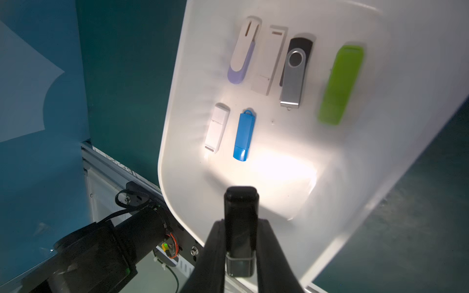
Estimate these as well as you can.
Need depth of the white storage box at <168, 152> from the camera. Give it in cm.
18.1
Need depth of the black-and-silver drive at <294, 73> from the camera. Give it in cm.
14.8
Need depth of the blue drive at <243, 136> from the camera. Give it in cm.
18.4
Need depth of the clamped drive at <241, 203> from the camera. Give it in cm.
8.1
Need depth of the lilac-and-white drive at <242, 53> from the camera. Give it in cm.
16.8
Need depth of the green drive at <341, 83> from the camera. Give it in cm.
13.7
